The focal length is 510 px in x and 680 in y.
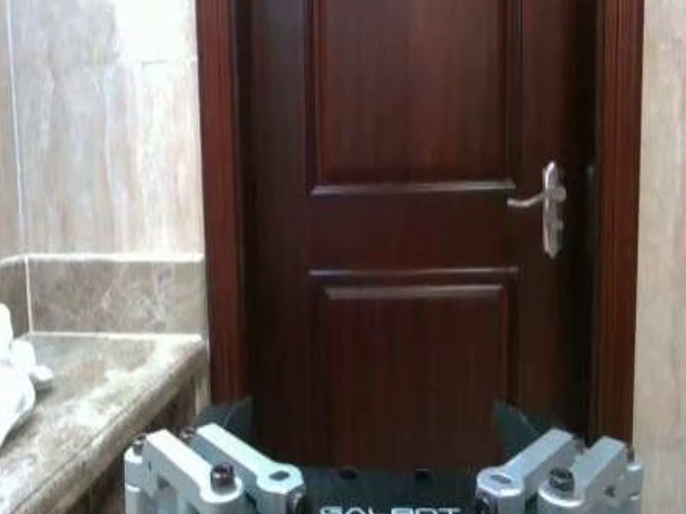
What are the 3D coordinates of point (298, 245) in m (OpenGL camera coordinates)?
(-0.091, 0.019, -1.053)

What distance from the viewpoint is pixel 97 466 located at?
610mm

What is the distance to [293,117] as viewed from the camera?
1029 millimetres

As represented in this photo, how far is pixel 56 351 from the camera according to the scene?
90.9 centimetres

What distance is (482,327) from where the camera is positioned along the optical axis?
1038 millimetres

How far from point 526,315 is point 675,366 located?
0.883ft

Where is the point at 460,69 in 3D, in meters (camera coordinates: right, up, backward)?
(0.237, 0.282, -0.998)

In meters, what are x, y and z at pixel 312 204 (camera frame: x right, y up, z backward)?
(-0.061, 0.082, -1.044)

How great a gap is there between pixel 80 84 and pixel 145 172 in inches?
7.11

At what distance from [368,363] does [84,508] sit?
0.582m

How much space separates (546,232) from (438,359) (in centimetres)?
28.9

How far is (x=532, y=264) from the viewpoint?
1.016 meters

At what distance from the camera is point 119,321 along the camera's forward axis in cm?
98.1

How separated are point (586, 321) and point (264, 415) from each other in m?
0.665

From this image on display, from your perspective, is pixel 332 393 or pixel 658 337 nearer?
pixel 658 337

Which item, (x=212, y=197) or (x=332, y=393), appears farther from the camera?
(x=332, y=393)

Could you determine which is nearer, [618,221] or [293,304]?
[618,221]

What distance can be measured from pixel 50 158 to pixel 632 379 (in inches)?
45.12

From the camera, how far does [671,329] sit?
91.4 centimetres

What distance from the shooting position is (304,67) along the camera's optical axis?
101.9 centimetres

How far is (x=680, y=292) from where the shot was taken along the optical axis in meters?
0.908
